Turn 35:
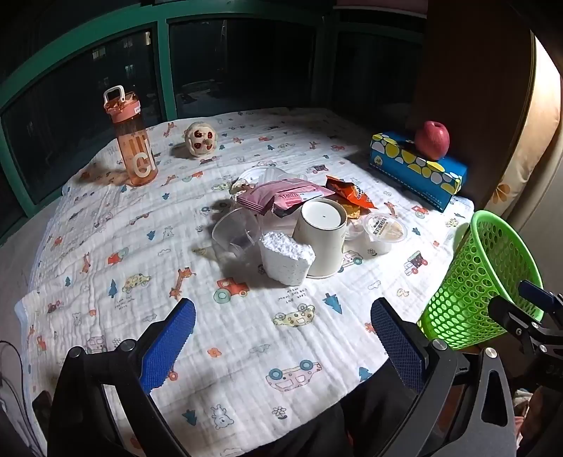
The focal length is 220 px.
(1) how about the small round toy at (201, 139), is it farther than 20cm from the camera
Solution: Yes.
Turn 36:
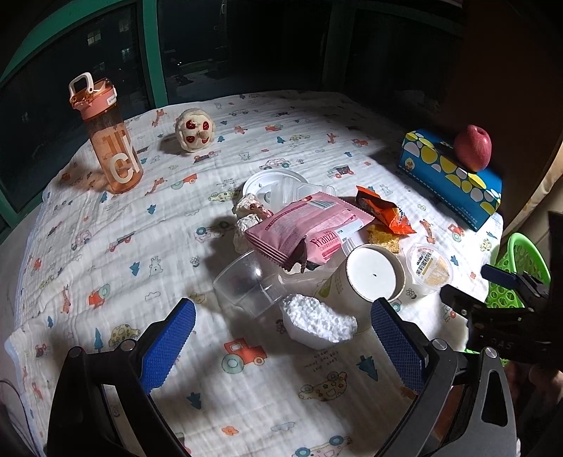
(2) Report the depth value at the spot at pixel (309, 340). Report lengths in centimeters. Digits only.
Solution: 16.6
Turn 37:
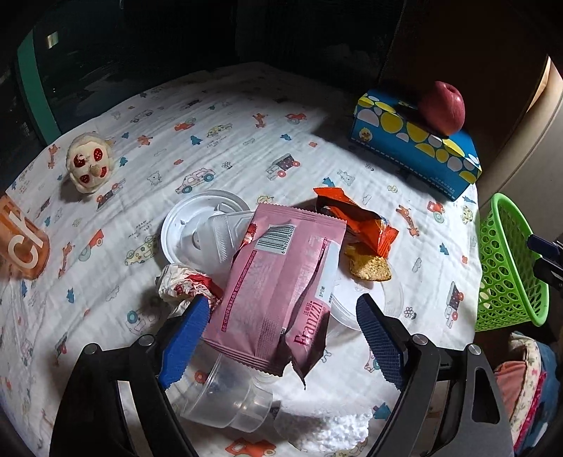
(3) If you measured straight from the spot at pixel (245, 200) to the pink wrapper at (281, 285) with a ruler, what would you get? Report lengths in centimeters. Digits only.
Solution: 14.3
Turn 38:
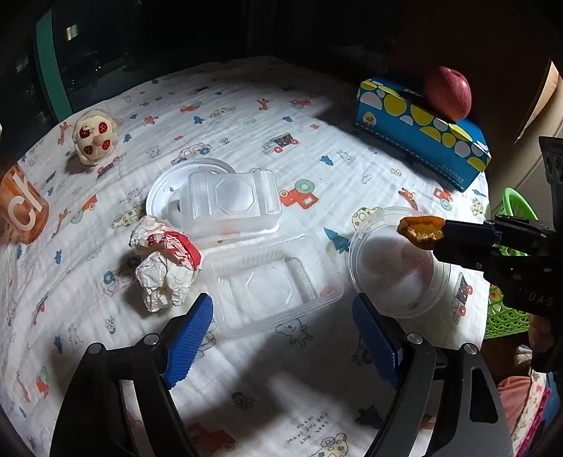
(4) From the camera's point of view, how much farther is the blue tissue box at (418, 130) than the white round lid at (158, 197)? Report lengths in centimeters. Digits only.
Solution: 4.0
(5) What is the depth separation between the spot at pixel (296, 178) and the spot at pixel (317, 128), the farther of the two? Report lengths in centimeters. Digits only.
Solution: 6.1
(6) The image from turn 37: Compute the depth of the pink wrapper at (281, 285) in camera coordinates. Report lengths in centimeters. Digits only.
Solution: 13.0
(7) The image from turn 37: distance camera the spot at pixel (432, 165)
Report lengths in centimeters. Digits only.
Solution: 26.3
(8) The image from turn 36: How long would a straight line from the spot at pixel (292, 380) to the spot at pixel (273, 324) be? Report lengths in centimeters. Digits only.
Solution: 6.1
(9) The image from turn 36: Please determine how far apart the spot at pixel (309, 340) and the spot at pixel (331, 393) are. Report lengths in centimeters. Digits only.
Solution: 6.8
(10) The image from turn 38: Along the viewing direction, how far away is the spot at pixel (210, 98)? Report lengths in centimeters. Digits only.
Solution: 34.0
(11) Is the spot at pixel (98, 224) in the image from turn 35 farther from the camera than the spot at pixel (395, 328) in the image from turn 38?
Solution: Yes.
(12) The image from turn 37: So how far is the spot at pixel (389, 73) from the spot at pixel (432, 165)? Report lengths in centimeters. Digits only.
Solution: 23.1
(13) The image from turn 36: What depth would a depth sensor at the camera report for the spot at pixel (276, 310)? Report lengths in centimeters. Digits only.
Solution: 21.8
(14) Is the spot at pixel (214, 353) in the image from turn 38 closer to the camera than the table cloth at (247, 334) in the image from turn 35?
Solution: Yes.
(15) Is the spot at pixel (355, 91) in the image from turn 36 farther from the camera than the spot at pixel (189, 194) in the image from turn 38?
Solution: Yes.
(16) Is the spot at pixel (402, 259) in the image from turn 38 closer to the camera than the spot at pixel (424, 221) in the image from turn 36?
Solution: Yes.
